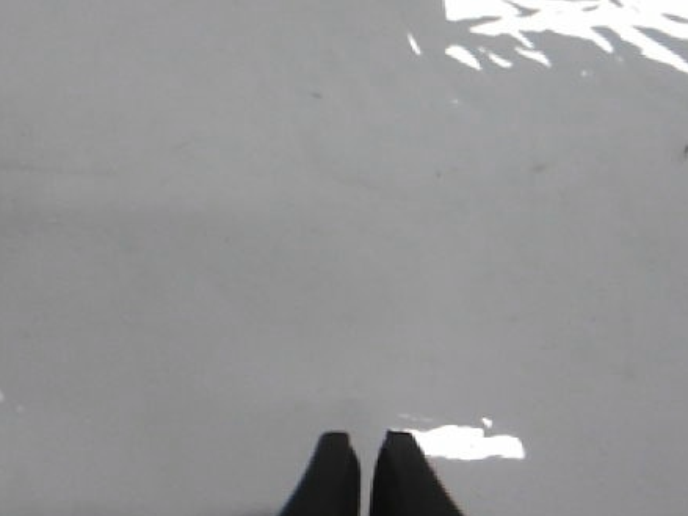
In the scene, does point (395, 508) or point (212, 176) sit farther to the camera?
point (212, 176)

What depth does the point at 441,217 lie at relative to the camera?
6.34 inches

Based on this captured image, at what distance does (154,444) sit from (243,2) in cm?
9.3

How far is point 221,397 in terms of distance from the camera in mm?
158

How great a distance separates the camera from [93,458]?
157 mm

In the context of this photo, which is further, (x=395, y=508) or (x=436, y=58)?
(x=436, y=58)

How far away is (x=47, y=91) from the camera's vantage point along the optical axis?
16.4 centimetres

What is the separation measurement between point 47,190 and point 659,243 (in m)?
0.127

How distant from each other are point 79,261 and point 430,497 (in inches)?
3.88

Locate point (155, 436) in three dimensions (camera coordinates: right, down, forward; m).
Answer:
(-0.038, 0.036, 0.157)

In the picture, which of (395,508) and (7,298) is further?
(7,298)

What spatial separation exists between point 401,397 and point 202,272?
4.8 centimetres

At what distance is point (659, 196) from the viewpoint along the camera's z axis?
0.161 m

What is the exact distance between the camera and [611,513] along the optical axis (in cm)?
15.5

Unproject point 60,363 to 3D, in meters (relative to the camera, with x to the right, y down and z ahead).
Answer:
(-0.057, 0.021, 0.159)

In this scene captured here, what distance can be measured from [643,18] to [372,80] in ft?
0.197

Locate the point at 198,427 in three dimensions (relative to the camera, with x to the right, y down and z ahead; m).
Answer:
(-0.029, 0.034, 0.157)

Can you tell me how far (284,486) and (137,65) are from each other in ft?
0.302

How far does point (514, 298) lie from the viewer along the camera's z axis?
159 millimetres

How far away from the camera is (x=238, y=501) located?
15.6cm

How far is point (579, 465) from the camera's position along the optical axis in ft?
0.511
